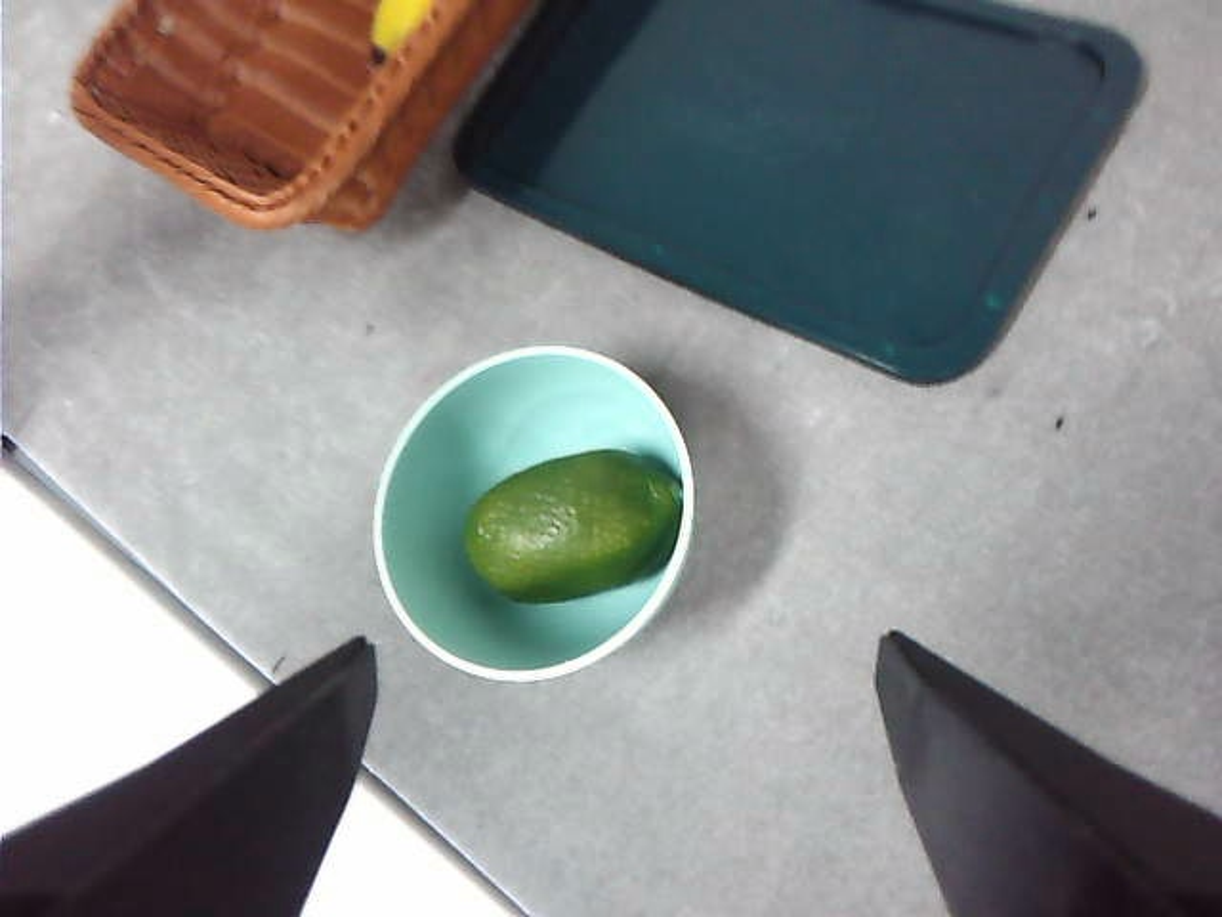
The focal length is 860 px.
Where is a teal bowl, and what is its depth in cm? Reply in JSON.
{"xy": [531, 405], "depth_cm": 34.7}
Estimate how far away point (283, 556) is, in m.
0.39
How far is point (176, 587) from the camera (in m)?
0.40
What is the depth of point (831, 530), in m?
0.32
